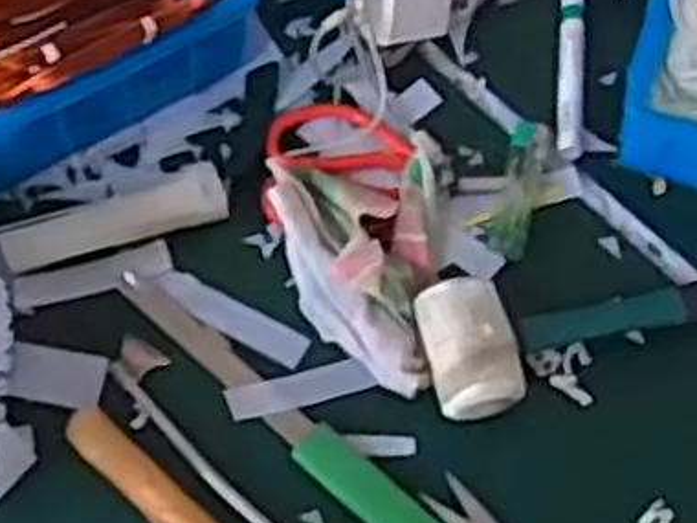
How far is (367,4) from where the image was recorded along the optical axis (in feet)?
2.438

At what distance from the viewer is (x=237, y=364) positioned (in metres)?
0.697

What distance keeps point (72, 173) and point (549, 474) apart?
0.333 meters

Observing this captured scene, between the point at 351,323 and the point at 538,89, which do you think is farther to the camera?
the point at 538,89

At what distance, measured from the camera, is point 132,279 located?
72.2 cm

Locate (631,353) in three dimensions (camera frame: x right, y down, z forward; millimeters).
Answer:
(161, 53, 710)

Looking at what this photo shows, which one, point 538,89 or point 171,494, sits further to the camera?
point 538,89

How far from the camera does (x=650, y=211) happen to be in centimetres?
75.4

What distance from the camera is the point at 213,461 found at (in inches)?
26.41

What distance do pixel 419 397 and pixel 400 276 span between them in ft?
0.227

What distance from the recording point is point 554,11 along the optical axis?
0.800 metres

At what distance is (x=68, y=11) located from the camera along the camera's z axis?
736mm

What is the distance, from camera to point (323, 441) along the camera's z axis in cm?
66.6

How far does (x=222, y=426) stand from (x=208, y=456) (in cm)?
1.9

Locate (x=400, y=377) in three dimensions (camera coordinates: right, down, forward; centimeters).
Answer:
(2.8, 6.3, 67.3)

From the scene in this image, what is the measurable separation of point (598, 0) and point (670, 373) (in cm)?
26.0

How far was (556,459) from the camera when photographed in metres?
0.680

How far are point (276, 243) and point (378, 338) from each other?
0.305 feet

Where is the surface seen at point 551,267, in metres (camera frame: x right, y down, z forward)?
(0.120, 0.004, 0.744)

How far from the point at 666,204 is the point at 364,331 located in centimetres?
20.8
